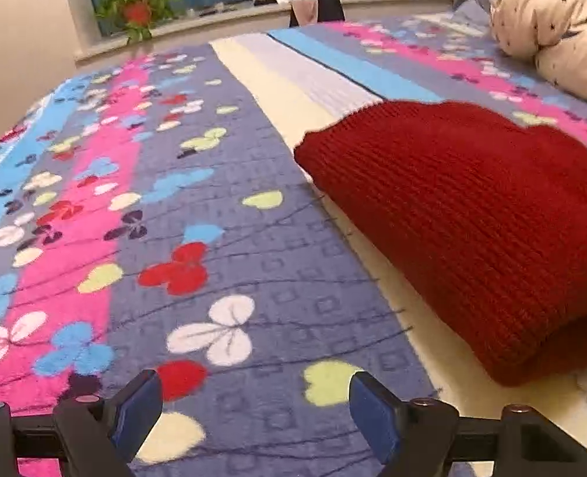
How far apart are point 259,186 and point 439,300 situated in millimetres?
277

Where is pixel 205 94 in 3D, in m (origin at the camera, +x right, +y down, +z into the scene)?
(-0.174, -0.295, 0.840)

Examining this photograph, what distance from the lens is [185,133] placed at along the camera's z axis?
2.166ft

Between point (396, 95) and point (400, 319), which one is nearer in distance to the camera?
point (400, 319)

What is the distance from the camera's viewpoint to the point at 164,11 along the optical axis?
76.23 inches

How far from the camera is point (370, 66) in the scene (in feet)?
2.996

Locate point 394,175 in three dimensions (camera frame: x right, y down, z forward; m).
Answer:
(0.072, -0.045, 0.300)

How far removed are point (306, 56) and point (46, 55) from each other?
140.5 cm

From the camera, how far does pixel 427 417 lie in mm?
89

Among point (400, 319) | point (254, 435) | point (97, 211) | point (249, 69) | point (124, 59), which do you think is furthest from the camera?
point (124, 59)

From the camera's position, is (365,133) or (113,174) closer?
(365,133)

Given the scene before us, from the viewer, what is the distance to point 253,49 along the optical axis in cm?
119.2

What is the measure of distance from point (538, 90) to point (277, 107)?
54.0 cm

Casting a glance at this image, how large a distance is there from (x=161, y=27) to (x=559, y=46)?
1.736 metres

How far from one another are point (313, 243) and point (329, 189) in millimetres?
49

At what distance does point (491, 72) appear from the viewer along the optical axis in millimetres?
854

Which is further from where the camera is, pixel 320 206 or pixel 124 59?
pixel 124 59

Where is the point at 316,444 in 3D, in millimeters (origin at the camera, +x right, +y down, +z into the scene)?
(14, 113, 221)

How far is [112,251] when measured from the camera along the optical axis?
405 millimetres

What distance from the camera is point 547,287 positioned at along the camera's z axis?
0.624 feet

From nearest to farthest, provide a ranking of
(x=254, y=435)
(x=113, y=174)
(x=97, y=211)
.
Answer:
(x=254, y=435) → (x=97, y=211) → (x=113, y=174)

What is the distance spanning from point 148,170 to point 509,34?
818 millimetres

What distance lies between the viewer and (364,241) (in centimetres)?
36.8
